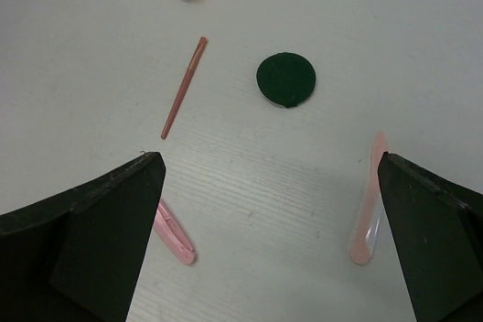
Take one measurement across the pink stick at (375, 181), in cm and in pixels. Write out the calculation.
True span ≈ 10.2 cm
Edge pixels: (358, 264), (385, 137)
Span in the image = √((385 − 358)² + (264 − 137)²) = 130 px
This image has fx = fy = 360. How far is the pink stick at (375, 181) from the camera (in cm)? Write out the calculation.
Depth = focal length × true span ÷ span in the image = 360 × 10.2 ÷ 130 = 28.2 cm
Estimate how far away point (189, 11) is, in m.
0.36
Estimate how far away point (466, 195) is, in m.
0.09
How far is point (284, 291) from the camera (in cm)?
26.0
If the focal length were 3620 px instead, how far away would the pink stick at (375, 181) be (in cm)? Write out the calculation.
Depth = focal length × true span ÷ span in the image = 3620 × 10.2 ÷ 130 = 284.0 cm
